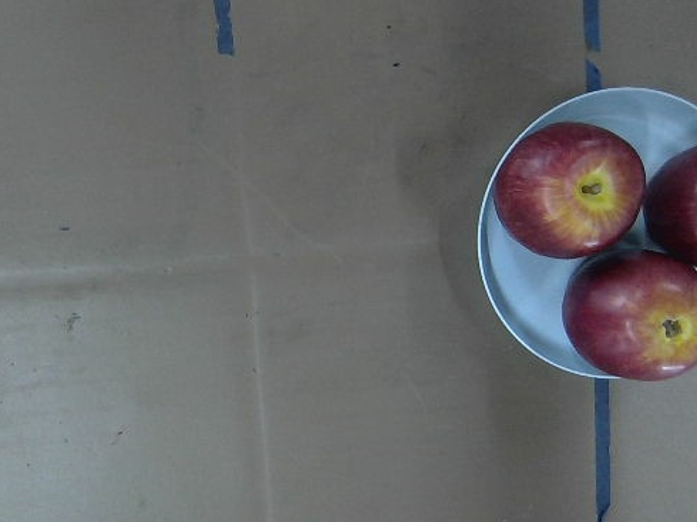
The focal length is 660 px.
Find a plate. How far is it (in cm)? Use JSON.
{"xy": [525, 282], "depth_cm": 42.2}
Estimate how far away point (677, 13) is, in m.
0.418
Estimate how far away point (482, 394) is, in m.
0.442
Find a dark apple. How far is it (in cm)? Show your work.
Location: (672, 195)
Opposite edges: (671, 158), (671, 253)
Size in the image = 253 - 158 = 95 px
Physical size ~ 5.7 cm
Distance = focal length * physical size / size in the image = 660 * 5.7 / 95 = 39.6 cm
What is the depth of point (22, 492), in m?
0.446
